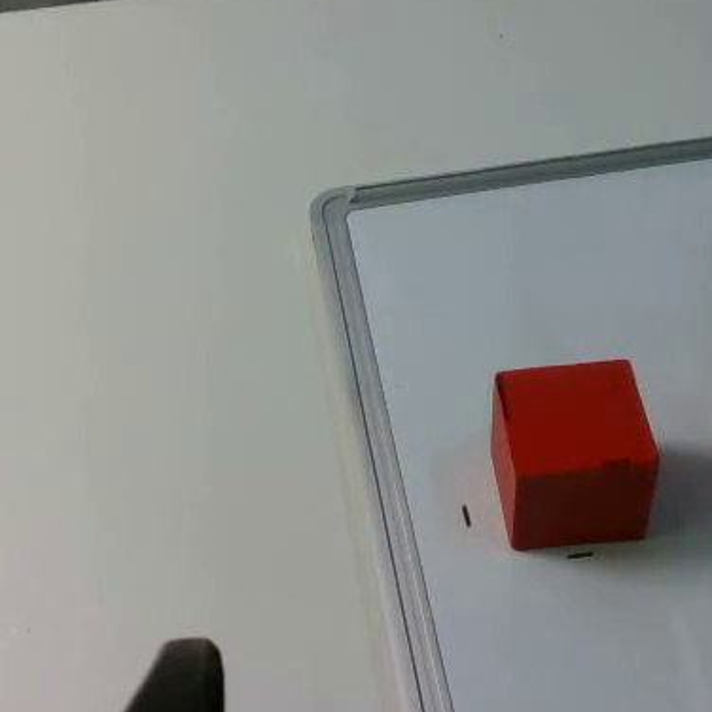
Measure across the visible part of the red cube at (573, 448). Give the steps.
Actual size ≈ 6.7 cm
Edges: (566, 366), (583, 541)
Size in the image = sqrt((583 - 566)^2 + (541 - 366)^2) = 176 px
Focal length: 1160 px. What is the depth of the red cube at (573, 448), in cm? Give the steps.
Depth = focal length * actual size / size in the image = 1160 * 6.7 / 176 = 44.2 cm
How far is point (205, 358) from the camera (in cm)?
53.5
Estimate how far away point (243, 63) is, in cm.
69.4
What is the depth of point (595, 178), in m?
0.59
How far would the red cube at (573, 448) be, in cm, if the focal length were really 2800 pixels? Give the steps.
Depth = focal length * actual size / size in the image = 2800 * 6.7 / 176 = 106.6 cm
